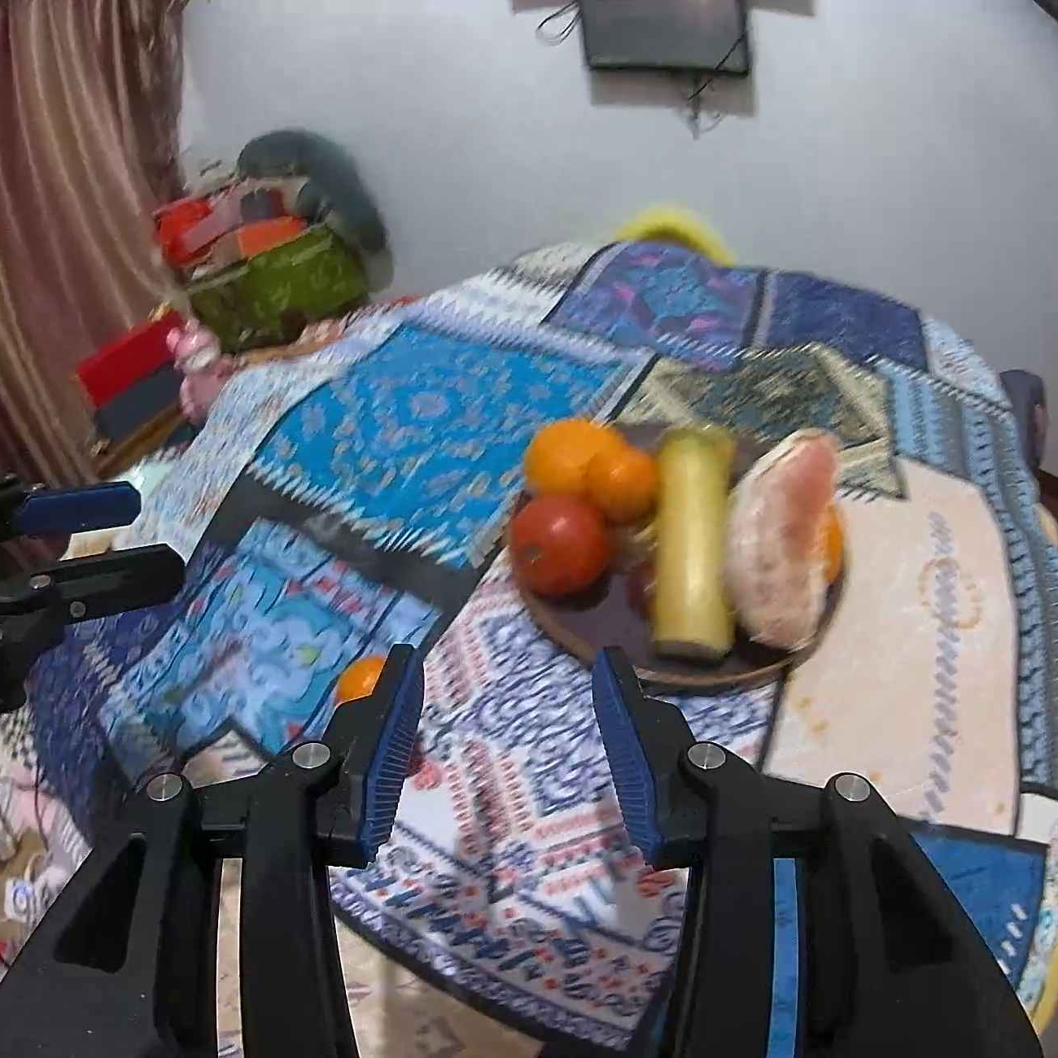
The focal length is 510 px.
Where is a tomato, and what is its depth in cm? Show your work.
Position in the image: (561, 545)
Edges: (552, 495), (568, 594)
Apparent size = √((568 − 552)² + (594 − 495)²) = 100 px
Real size ≈ 4.7 cm
Depth = focal length × real size ÷ apparent size = 510 × 4.7 ÷ 100 = 24.0 cm
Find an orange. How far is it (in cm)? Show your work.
Position in the image: (620, 475)
Edges: (622, 446), (622, 524)
Apparent size = 524 − 446 = 78 px
Real size ≈ 3.8 cm
Depth = focal length × real size ÷ apparent size = 510 × 3.8 ÷ 78 = 24.8 cm
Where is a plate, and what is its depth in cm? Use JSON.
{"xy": [592, 618], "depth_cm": 24.5}
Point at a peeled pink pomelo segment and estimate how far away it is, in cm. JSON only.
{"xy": [783, 497], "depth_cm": 19.1}
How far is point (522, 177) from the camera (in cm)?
112.0
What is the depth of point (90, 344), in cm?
113.0
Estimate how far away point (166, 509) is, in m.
0.36
